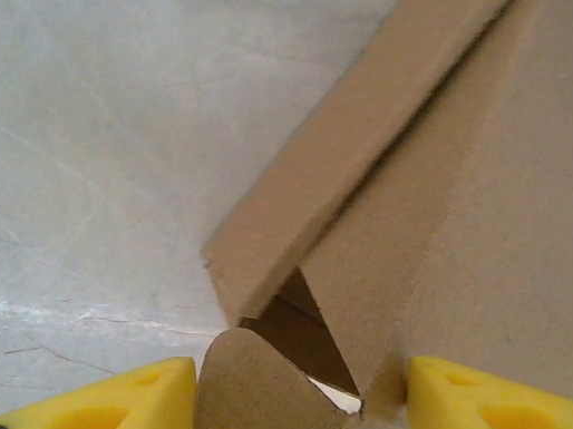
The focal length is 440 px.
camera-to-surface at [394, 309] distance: 0.095 metres
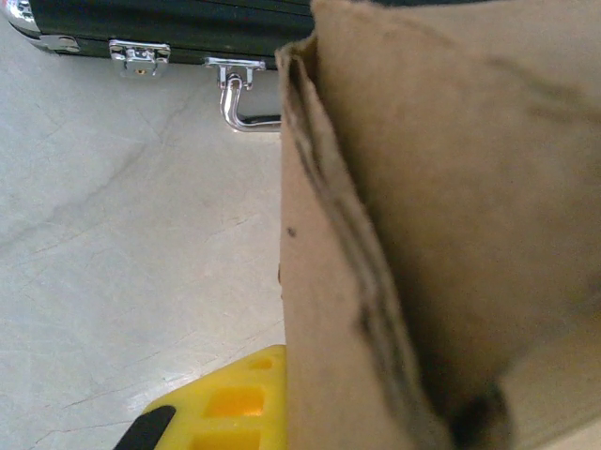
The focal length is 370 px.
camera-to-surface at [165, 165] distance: 0.226 metres
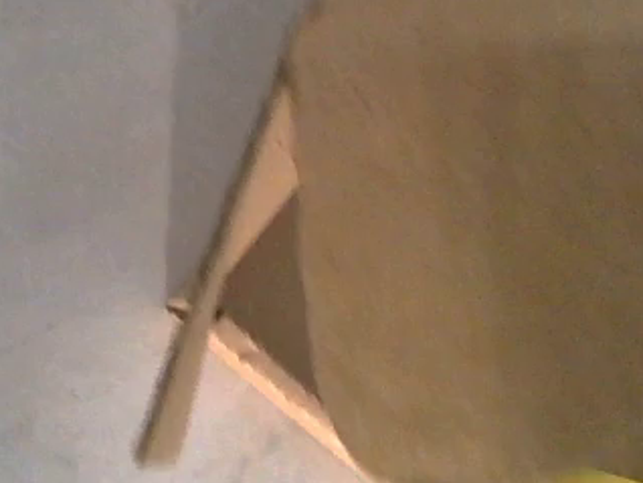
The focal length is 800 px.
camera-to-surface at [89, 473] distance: 0.218 metres
